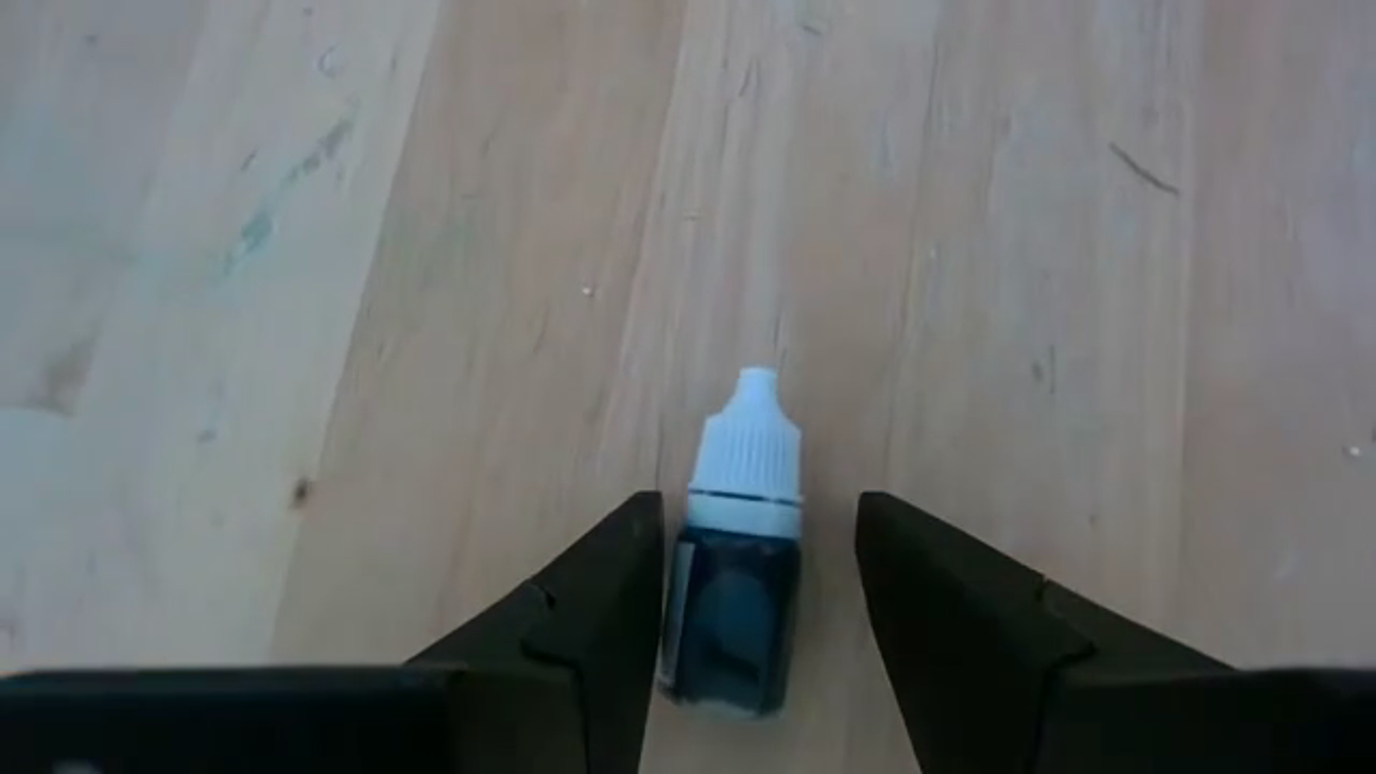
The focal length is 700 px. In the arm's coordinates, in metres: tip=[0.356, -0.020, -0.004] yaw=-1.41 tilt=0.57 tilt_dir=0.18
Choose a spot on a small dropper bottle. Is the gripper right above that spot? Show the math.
Small dropper bottle: pixel (732, 592)
Where the gripper would land: (758, 515)
Gap right in the image ≈ -0.005 m
Gap up in the image ≈ -0.010 m
Image right, in the arm's axes = (cos(yaw), sin(yaw)) = (cos(-1.41), sin(-1.41)) = (0.160, -0.987)
Image up, in the arm's axes = (-sin(yaw), cos(yaw)) = (0.987, 0.160)
Move = gap right × image right + gap up × image up = -0.005 × (0.160, -0.987) + (-0.010) × (0.987, 0.160) = (-0.011, 0.003) m
Goal = tip + move = (0.356, -0.020) + (-0.011, 0.003) = (0.345, -0.017) m
Distance to move = √((-0.011)² + 0.003²) = 0.011 m
Lined up (within 0.02 m)? 0.011 < 0.02, so yes
